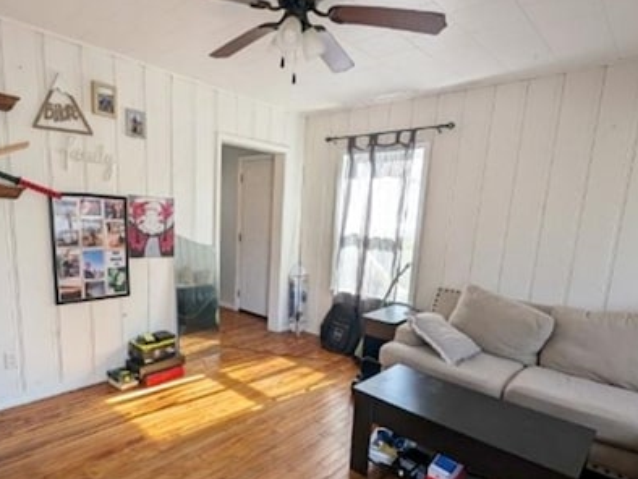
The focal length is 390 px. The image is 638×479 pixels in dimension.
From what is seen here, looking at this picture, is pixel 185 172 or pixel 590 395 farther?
pixel 185 172

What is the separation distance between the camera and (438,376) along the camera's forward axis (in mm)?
2517

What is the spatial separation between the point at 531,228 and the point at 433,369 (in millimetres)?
1372

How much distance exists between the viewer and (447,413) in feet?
6.17

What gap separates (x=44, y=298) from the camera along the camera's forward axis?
258 centimetres

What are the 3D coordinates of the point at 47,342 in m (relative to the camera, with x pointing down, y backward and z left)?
(0.74, -2.60, 1.95)

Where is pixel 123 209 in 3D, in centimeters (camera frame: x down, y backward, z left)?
(-22, -298, 153)

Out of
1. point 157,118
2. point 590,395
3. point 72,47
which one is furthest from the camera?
point 157,118

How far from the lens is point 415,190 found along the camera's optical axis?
367cm

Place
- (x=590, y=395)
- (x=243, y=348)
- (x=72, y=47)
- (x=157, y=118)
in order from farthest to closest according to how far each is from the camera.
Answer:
(x=243, y=348) → (x=157, y=118) → (x=72, y=47) → (x=590, y=395)

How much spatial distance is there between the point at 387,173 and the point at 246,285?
8.09 ft

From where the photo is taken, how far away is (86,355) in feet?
9.21

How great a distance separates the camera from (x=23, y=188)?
2414 mm

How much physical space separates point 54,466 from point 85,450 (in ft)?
0.57

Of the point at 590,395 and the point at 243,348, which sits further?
the point at 243,348

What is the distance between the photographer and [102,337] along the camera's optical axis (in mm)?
2904

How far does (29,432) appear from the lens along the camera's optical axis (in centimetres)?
217

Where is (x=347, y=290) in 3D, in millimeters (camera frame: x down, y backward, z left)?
(560, -4108, -273)

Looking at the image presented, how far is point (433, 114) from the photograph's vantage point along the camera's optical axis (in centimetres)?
362

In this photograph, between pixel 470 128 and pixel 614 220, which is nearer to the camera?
pixel 614 220

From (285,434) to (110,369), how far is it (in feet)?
5.20

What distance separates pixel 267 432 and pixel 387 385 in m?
0.87

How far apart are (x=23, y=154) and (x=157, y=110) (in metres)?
1.06
